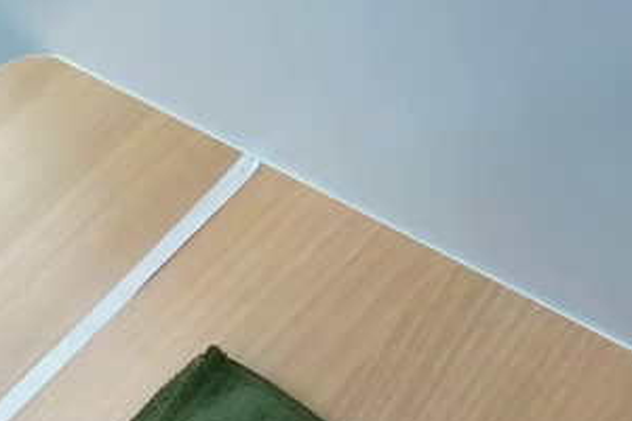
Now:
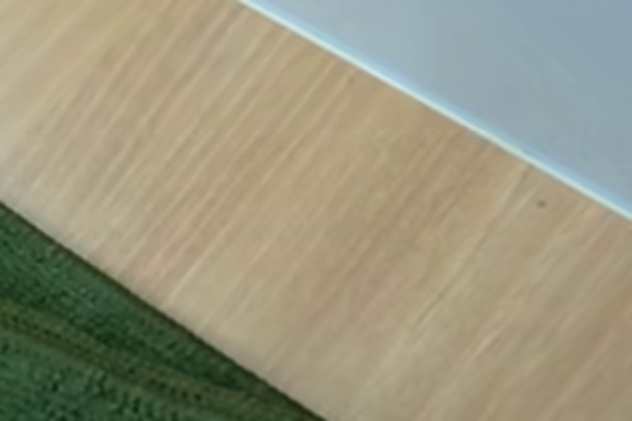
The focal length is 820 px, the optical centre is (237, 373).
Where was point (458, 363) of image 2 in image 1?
out of view
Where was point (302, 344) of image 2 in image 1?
out of view
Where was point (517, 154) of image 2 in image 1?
out of view
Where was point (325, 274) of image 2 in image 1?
out of view
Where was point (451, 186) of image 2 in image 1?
out of view
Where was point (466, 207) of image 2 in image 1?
out of view
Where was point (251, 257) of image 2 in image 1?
out of view
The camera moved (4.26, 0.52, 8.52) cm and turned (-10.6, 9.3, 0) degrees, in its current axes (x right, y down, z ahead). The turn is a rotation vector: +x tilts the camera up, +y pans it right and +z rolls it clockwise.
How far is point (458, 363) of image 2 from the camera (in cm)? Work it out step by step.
Same point in image 1: out of view, so can't triangulate
Estimated depth ~ 14.8 cm
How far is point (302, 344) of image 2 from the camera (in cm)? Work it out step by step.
Same point in image 1: out of view, so can't triangulate
Estimated depth ~ 15.7 cm
